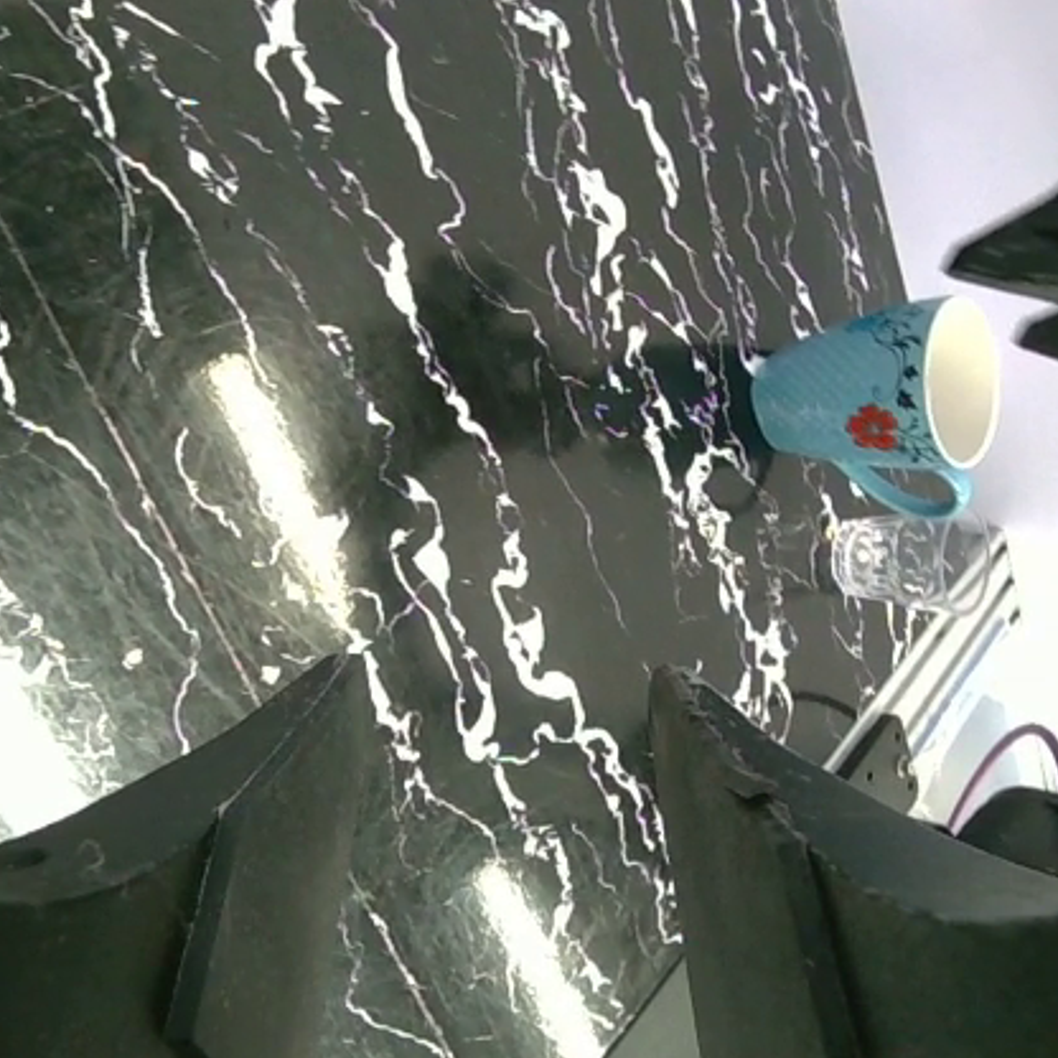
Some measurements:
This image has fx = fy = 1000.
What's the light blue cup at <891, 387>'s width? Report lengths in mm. 118 mm
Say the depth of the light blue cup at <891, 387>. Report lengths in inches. 18.1 in
